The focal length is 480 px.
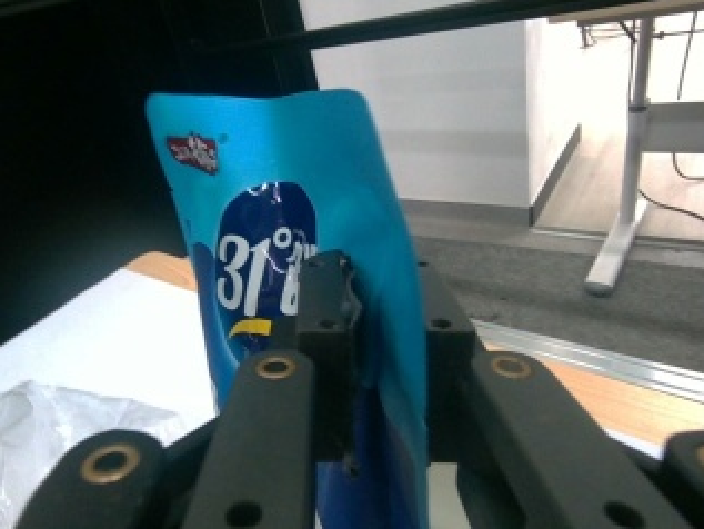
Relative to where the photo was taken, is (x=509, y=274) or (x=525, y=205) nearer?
(x=509, y=274)

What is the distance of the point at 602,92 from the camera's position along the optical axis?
2549mm

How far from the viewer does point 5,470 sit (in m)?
0.294

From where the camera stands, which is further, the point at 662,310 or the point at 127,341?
the point at 662,310

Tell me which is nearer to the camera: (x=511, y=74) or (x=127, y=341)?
(x=127, y=341)

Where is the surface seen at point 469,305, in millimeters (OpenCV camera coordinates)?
(338, 119, 1421)

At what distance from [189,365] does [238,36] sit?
1085mm

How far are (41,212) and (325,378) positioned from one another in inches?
55.55

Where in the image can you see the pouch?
[298,245]

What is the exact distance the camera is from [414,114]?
65.96 inches

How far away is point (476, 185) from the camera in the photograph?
171.5 centimetres

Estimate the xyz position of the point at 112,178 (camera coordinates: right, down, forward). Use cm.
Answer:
(-70.1, -25.0, 136.7)

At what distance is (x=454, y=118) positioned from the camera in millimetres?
1614

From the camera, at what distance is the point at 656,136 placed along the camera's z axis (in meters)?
1.385

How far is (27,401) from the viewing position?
365 mm

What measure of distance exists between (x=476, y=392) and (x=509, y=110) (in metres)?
1.591

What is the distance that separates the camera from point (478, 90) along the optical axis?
1.516 m

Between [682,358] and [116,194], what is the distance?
5.004ft
